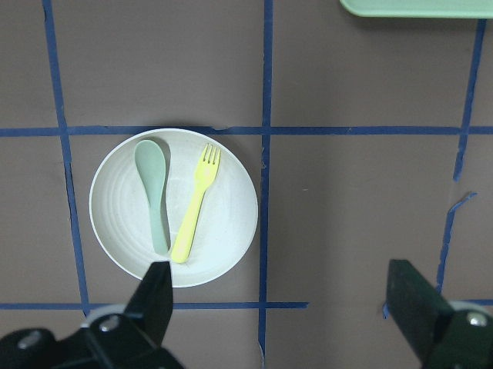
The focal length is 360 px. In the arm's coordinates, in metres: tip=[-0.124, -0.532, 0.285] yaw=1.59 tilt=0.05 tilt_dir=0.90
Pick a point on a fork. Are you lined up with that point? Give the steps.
Fork: at (206, 171)
Going straight down, the gripper lands at: (258, 159)
Error right in the image ≈ -0.063 m
Error up in the image ≈ -0.011 m
Image right, in the arm's axes = (cos(yaw), sin(yaw)) = (cos(1.59), sin(1.59)) = (-0.019, 1.000)
Image up, in the arm's axes = (-sin(yaw), cos(yaw)) = (-1.000, -0.019)
Move = error right × image right + error up × image up = -0.063 × (-0.019, 1.000) + (-0.011) × (-1.000, -0.019) = (0.012, -0.063) m
Target = tip + move = (-0.124, -0.532) + (0.012, -0.063) = (-0.112, -0.595) m
Distance to move = √(0.012² + (-0.063)²) = 0.064 m
Lined up (within 0.02 m)? 0.064 ≥ 0.02, so no
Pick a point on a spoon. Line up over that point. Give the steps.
Spoon: at (148, 154)
Going straight down, the gripper lands at: (258, 159)
Error right in the image ≈ -0.131 m
Error up in the image ≈ 0.011 m
Image right, in the arm's axes = (cos(yaw), sin(yaw)) = (cos(1.59), sin(1.59)) = (-0.019, 1.000)
Image up, in the arm's axes = (-sin(yaw), cos(yaw)) = (-1.000, -0.019)
Move = error right × image right + error up × image up = -0.131 × (-0.019, 1.000) + 0.011 × (-1.000, -0.019) = (-0.009, -0.131) m
Target = tip + move = (-0.124, -0.532) + (-0.009, -0.131) = (-0.133, -0.663) m
Distance to move = √((-0.009)² + (-0.131)²) = 0.131 m
Lined up to begin with (within 0.02 m)? 0.131 ≥ 0.02, so no
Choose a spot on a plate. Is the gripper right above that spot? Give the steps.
Plate: at (119, 211)
Going straight down, the gripper lands at: (258, 159)
Error right in the image ≈ -0.176 m
Error up in the image ≈ -0.064 m
Image right, in the arm's axes = (cos(yaw), sin(yaw)) = (cos(1.59), sin(1.59)) = (-0.019, 1.000)
Image up, in the arm's axes = (-sin(yaw), cos(yaw)) = (-1.000, -0.019)
Move = error right × image right + error up × image up = -0.176 × (-0.019, 1.000) + (-0.064) × (-1.000, -0.019) = (0.067, -0.175) m
Target = tip + move = (-0.124, -0.532) + (0.067, -0.175) = (-0.057, -0.707) m
Distance to move = √(0.067² + (-0.175)²) = 0.187 m
Lined up (within 0.02 m)? 0.187 ≥ 0.02, so no
